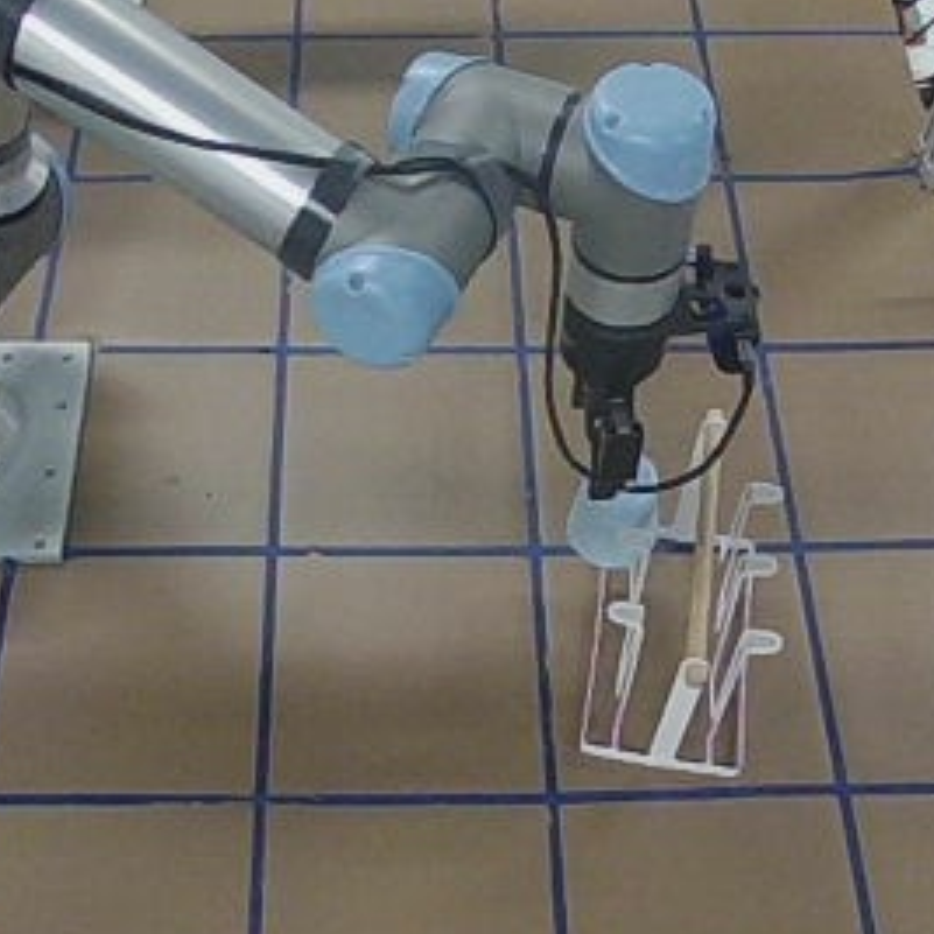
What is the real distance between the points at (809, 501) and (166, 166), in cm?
71.6
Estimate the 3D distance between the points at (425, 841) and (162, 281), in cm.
66.6
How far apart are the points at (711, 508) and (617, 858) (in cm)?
28.8
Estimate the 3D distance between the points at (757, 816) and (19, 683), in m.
0.632
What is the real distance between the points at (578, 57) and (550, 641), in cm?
77.6
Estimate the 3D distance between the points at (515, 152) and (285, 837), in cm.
55.8
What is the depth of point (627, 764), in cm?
107.4
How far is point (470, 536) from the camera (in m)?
1.185
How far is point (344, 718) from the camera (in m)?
1.097
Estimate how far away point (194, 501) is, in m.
1.209
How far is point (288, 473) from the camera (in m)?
1.223
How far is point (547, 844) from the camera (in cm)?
104.0
